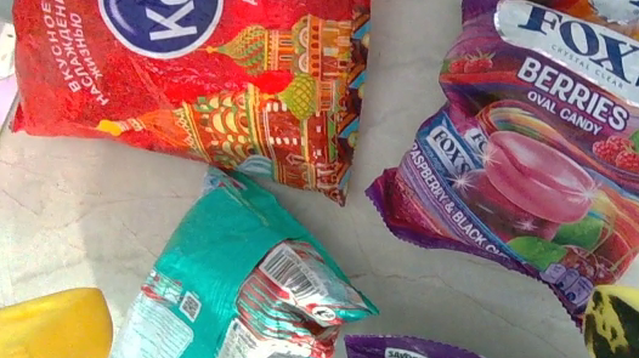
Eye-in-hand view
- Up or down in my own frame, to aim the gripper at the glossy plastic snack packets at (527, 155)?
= down
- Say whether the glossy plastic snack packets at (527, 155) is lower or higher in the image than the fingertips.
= higher
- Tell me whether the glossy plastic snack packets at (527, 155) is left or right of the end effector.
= right
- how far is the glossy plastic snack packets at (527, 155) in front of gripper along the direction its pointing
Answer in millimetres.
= 121
